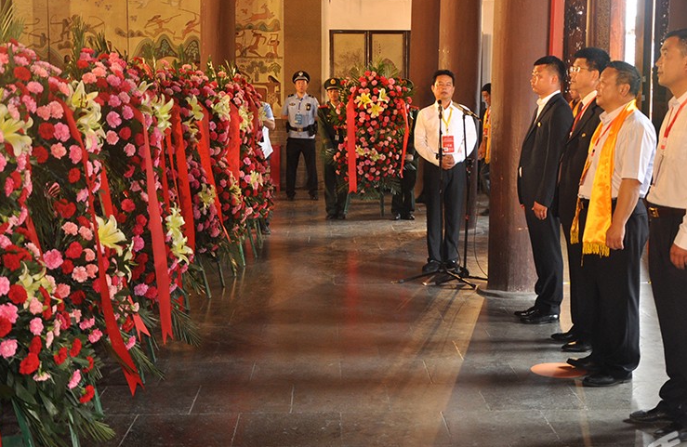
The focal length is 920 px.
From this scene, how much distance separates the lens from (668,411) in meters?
3.98

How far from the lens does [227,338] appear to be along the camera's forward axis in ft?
18.2

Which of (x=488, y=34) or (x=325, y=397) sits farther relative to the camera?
(x=488, y=34)

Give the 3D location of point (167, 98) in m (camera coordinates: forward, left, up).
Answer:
(5.87, 1.11, 0.79)

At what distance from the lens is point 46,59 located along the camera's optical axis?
170 inches

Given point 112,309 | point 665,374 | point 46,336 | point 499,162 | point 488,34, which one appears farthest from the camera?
point 488,34

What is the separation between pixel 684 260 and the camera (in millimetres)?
3661

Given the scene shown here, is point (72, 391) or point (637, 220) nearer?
point (72, 391)

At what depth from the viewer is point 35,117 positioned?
3524 mm

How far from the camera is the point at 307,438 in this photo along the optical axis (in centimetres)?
385

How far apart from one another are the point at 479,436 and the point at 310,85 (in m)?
11.8

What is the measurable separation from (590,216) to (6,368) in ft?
9.03

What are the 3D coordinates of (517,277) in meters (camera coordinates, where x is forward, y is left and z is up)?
(6.74, -1.27, -0.39)

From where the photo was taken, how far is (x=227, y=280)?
7.35 m

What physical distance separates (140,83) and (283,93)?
1042 centimetres

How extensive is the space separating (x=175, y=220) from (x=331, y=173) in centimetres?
627

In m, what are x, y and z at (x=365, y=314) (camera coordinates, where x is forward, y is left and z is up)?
(6.17, -0.15, -0.61)

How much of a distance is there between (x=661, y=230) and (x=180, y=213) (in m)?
2.91

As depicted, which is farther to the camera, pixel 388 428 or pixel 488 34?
pixel 488 34

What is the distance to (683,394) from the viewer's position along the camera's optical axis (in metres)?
3.94

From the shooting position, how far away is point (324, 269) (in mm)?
7779

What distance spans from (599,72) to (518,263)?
210cm

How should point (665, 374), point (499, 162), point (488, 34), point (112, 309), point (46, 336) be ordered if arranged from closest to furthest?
point (46, 336) < point (112, 309) < point (665, 374) < point (499, 162) < point (488, 34)
